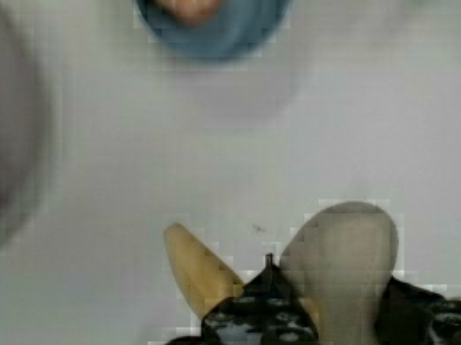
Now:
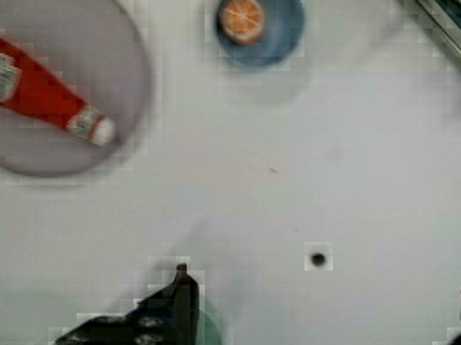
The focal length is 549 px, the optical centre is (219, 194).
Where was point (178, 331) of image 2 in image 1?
on the gripper
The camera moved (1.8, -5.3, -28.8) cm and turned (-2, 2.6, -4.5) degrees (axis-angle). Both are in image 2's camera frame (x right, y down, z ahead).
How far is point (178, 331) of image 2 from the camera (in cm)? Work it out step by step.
Match in image 1: it moves with the camera, so can't triangulate
Depth ~ 11.8 cm
